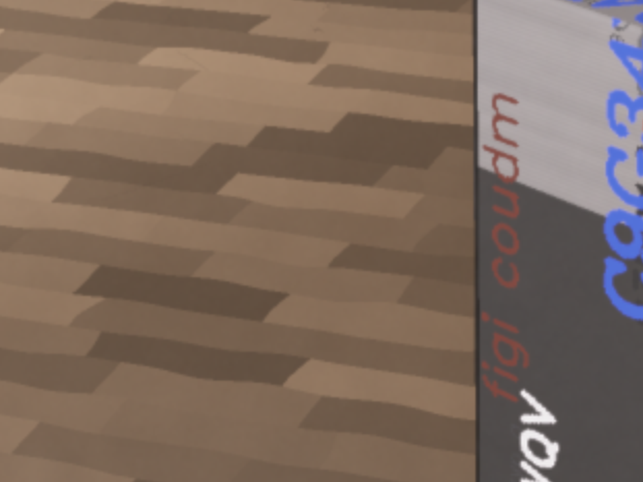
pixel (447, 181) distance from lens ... 65.6 cm
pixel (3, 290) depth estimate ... 61.3 cm
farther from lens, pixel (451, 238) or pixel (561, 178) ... pixel (451, 238)
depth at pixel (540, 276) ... 34.0 cm
